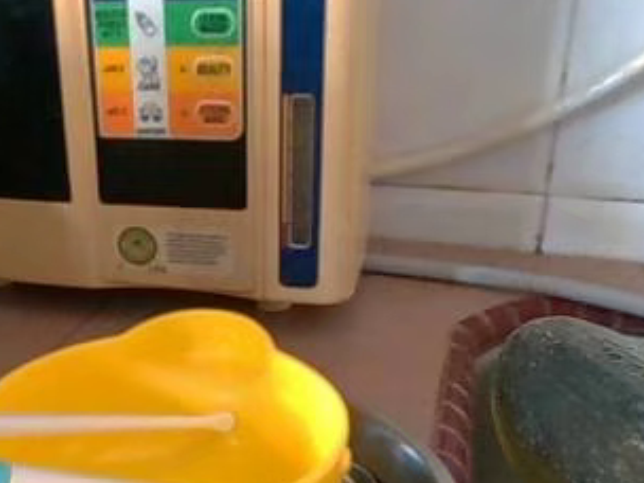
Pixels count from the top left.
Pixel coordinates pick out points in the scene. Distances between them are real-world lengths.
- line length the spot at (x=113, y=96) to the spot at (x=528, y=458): 32 centimeters
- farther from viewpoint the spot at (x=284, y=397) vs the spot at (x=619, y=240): the spot at (x=619, y=240)
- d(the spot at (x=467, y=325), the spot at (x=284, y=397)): 19 centimeters
